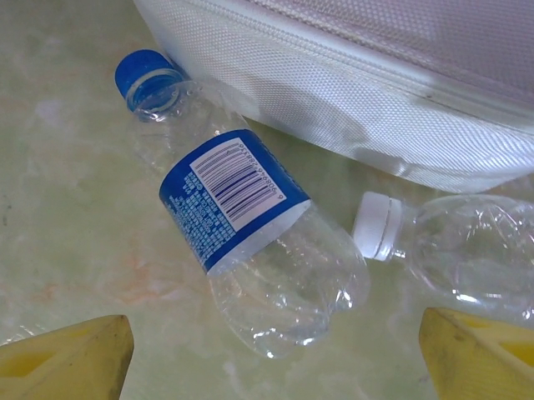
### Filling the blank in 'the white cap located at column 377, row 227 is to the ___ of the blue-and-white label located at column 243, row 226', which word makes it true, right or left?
Right

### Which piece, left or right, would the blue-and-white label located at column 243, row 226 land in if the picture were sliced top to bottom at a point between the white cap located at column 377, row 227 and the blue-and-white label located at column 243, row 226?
Left

